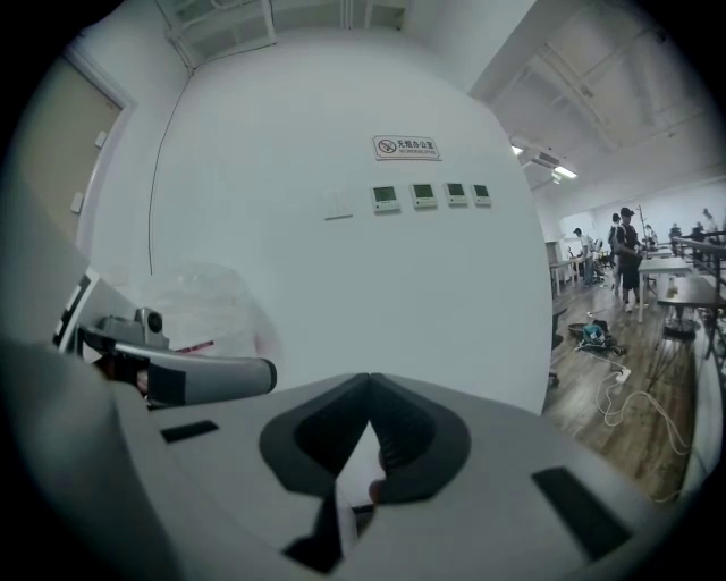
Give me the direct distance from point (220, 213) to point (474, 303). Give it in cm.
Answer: 92.0 centimeters.
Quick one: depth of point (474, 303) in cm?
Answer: 53.6 centimeters.
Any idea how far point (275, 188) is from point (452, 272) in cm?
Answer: 63.6 centimeters.
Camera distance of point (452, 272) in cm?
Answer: 52.4 centimeters.
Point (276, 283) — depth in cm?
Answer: 46.4 centimeters.
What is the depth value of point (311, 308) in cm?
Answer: 47.7 centimeters.
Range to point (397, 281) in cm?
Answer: 50.5 centimeters.
